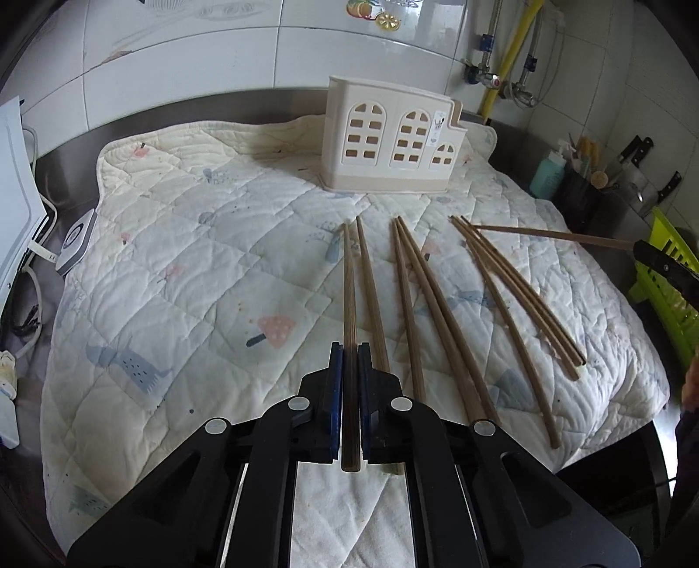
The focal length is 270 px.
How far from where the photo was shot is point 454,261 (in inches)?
10.33

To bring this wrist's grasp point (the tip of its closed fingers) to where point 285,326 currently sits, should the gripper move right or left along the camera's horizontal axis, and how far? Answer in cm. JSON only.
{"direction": "left", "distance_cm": 4.7}

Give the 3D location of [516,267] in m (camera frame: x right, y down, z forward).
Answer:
(0.195, -0.018, 0.277)

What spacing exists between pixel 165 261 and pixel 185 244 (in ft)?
0.088

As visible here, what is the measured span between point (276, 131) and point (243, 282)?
0.260m

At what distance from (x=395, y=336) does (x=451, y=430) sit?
0.123 m

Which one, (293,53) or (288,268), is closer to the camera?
(288,268)

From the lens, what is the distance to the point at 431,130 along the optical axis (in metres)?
0.288

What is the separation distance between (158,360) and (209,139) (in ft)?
1.069

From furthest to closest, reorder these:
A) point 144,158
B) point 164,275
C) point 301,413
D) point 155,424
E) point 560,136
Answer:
point 560,136 > point 144,158 > point 164,275 > point 155,424 > point 301,413

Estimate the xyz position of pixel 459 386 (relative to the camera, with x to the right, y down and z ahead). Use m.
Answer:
(0.076, 0.074, 0.171)

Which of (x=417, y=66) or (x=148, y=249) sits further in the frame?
(x=417, y=66)

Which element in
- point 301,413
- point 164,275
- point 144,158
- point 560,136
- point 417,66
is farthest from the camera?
point 560,136

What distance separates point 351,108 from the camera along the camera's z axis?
24.9 centimetres

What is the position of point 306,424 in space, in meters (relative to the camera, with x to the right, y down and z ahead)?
(-0.014, 0.044, 0.074)

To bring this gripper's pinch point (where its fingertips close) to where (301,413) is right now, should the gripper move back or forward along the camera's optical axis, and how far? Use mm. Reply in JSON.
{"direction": "back", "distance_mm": 56}

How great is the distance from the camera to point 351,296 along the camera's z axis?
181mm

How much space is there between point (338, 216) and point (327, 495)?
0.842 ft

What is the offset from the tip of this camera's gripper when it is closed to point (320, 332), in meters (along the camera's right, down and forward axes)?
(-0.022, 0.000, 0.056)

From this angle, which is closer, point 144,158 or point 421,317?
point 421,317

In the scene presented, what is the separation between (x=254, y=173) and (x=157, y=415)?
12.53 inches

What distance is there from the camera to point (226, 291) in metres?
0.197

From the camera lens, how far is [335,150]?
0.288 m

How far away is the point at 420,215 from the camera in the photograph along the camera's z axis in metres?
0.314

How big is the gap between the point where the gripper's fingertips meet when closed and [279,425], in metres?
0.066

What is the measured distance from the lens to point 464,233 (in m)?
0.300

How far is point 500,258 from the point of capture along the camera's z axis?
27.9cm
